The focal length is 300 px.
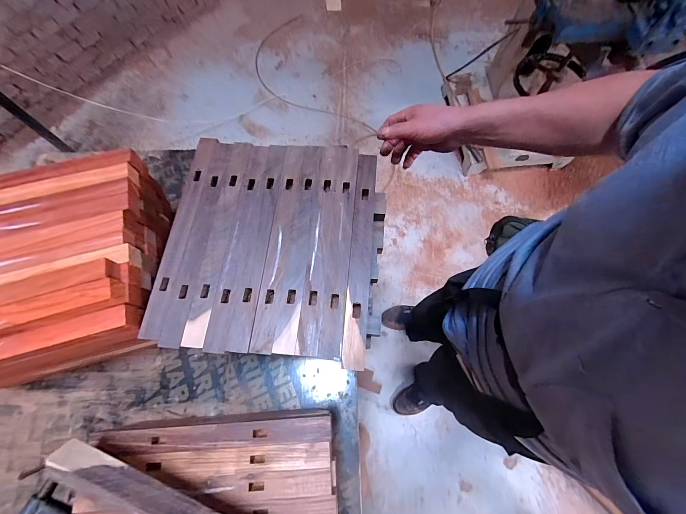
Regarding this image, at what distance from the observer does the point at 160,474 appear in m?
0.397

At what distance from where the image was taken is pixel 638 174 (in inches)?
8.92

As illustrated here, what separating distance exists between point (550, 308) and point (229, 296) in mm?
372

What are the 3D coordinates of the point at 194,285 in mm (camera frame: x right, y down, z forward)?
(-207, 40, 423)

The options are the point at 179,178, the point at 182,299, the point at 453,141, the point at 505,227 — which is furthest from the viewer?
the point at 179,178

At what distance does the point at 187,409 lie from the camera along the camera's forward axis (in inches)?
21.87

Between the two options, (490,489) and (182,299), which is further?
(490,489)

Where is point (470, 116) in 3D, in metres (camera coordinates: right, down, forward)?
(0.182, -0.202, 0.436)

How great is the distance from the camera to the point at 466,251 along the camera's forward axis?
1.375 m

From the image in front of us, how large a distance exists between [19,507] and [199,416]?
1.003 feet

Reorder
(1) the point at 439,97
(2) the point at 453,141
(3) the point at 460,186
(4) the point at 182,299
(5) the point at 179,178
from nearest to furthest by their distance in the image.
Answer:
(4) the point at 182,299 < (2) the point at 453,141 < (5) the point at 179,178 < (3) the point at 460,186 < (1) the point at 439,97

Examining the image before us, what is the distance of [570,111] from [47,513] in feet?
3.181

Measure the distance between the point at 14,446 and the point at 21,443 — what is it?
10 millimetres

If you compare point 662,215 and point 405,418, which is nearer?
point 662,215

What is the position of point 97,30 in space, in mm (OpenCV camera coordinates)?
(-1269, -1174, 1574)

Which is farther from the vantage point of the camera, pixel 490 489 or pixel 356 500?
pixel 490 489

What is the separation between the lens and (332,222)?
0.454 m

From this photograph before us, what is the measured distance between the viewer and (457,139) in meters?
0.460

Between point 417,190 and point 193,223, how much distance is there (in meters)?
1.287

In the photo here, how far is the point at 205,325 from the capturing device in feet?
1.329

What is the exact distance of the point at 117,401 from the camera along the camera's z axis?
1.835ft

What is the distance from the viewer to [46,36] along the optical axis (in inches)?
56.78

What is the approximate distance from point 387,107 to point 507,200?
81.0 cm
